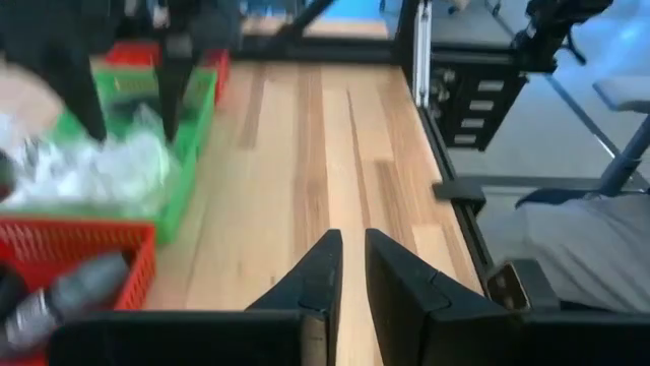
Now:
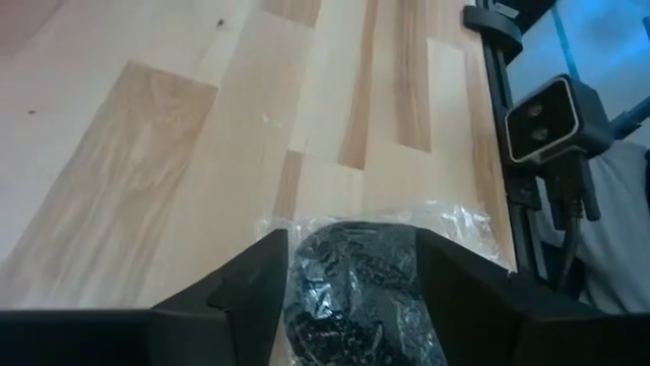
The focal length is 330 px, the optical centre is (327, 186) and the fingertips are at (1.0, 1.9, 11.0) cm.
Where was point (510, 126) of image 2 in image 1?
[490, 291]
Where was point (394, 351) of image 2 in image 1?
out of view
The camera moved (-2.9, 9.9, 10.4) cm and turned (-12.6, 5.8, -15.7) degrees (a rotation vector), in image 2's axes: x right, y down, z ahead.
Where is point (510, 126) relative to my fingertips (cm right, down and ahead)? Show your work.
Same point in image 1: (490, 291)
Lens distortion: small
With the camera's turn undone = (490, 291) rotated by (12.6, -5.8, 15.7) degrees = (422, 245)
Disparity in y = 245 − 126 = 119 px
Pixels from centre = 245 − 186 = 59 px
Depth = (focal length × move down − pixels from centre × move ahead) ÷ disparity = (330 × 9.9 − 59 × 10.4) ÷ 119 = (3267 − 613.6) ÷ 119 = 2653.4 ÷ 119 = 22.3 cm
Right of the camera ≈ 12.5 cm
Down from the camera ≈ -4.1 cm
Offset = (right, down, depth) − fingertips = (12.5, -4.1, 22.3) − (1.0, 1.9, 11.0) = (11.5, -6.0, 11.3) cm
Would closing now pinch that exact spot? no
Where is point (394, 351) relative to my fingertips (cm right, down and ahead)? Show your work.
Same point in image 1: out of view, so can't triangulate
Depth by eye ≈ 13.5 cm
Right of the camera = (x − centre x) × depth ÷ focal length = (394 − 327) × 13.5 ÷ 330 = 2.7 cm
Down from the camera = (y − centre y) × depth ÷ focal length = (351 − 186) × 13.5 ÷ 330 = 6.8 cm
Offset = (right, down, depth) − fingertips = (2.7, 6.8, 13.5) − (1.0, 1.9, 11.0) = (1.7, 4.9, 2.5) cm
Would closing now pinch that exact spot? no
